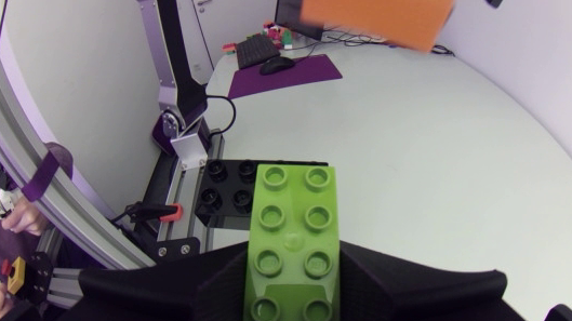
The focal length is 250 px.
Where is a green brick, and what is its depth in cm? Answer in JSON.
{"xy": [292, 267], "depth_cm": 8.4}
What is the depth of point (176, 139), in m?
0.399
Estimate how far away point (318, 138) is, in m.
0.490
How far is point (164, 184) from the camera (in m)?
1.537
